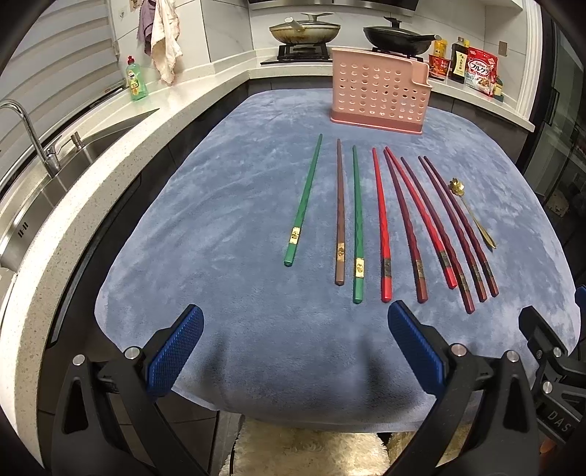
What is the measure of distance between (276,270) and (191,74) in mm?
881

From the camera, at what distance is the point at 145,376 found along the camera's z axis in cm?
5.4

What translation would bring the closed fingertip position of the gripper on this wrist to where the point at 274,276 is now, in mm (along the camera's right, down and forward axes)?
(-16, -2, 57)

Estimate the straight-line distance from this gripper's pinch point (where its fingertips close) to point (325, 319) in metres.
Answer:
0.049

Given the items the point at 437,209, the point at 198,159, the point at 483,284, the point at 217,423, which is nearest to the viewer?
the point at 483,284

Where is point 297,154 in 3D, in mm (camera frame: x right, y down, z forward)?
(6, -118, 303)

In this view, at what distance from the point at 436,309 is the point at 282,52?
1062 mm

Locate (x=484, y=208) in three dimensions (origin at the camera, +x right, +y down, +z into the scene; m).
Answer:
(0.266, -0.041, 0.228)

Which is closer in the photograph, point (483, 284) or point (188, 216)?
point (483, 284)

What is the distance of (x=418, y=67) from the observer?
0.944 feet

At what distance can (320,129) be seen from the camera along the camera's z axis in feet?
1.165

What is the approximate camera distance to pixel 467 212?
0.225 metres

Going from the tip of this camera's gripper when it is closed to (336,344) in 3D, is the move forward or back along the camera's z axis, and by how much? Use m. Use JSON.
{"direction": "forward", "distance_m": 0.019}

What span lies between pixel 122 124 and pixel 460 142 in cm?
82.3

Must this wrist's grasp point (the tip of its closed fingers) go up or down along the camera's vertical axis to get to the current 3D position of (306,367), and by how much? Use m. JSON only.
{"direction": "down", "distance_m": 0.057}

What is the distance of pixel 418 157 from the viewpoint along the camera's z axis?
29.7cm

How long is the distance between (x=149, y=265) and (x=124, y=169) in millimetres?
171

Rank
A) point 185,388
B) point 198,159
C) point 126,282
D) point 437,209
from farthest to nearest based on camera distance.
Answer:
point 198,159 → point 437,209 → point 126,282 → point 185,388

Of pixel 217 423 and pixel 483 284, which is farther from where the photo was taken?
pixel 217 423

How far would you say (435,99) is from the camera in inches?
23.76

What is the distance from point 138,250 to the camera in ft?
0.697

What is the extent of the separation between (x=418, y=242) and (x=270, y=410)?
0.198 meters

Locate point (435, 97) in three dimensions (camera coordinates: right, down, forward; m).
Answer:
(0.533, -0.527, 0.601)

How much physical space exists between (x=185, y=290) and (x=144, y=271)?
0.201 feet

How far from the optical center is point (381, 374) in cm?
13.1

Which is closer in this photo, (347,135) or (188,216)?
(188,216)

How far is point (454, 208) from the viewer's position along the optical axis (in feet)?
0.751
